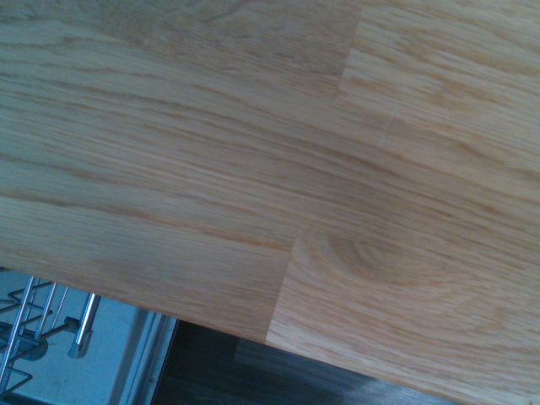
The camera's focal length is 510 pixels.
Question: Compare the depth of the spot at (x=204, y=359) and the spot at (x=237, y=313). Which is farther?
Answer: The spot at (x=204, y=359).

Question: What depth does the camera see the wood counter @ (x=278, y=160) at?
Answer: 0.220 meters.

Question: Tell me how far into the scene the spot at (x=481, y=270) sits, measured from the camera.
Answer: 0.223 meters.

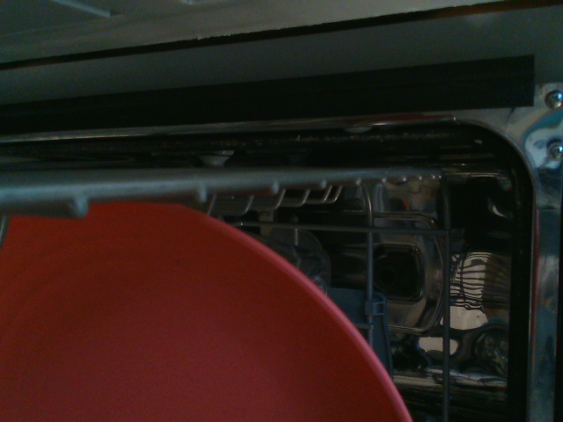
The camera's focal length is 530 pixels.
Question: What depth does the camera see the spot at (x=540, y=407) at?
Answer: 0.293 meters.

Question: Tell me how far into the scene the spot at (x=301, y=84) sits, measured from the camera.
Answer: 0.328 meters.

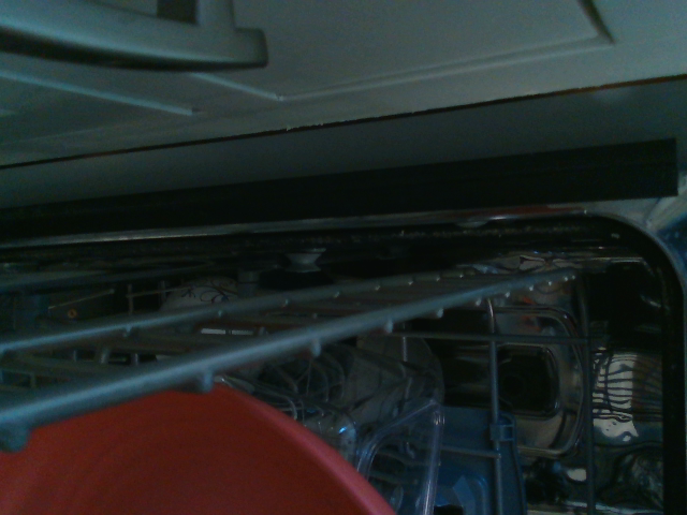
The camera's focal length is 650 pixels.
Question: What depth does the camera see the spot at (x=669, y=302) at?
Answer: 0.303 meters.

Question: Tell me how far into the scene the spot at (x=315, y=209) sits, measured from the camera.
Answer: 0.377 meters.

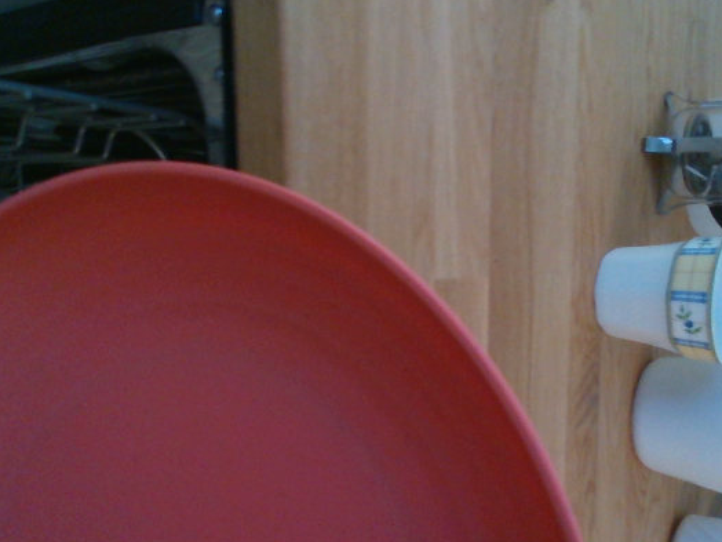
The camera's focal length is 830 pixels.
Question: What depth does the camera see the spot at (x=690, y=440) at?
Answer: 0.561 meters.

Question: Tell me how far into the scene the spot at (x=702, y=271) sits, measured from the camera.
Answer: 0.483 meters.

